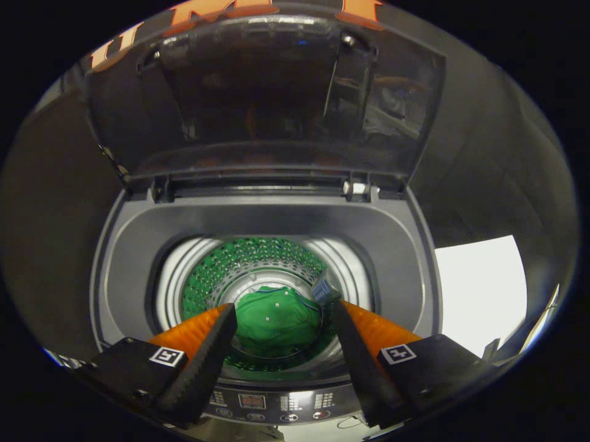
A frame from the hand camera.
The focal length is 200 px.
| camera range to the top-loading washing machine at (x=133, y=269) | 17.1 cm |
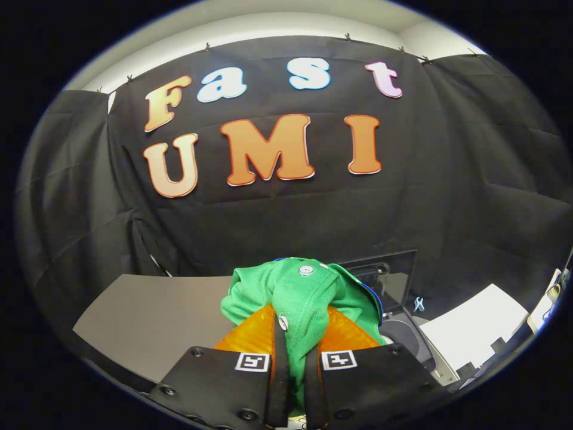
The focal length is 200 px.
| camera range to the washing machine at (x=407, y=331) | 35.9 cm |
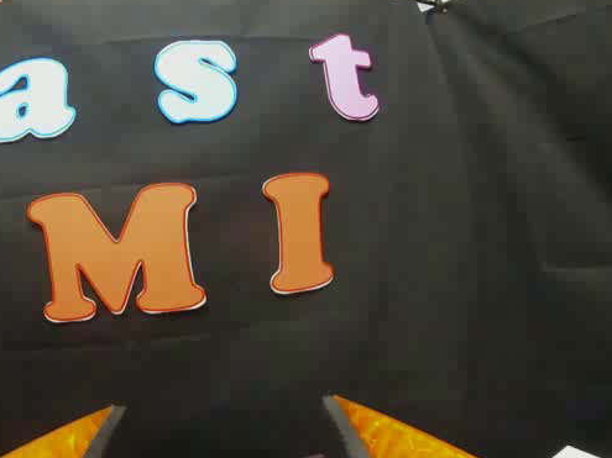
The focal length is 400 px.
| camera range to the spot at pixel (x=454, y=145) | 114.1 cm |
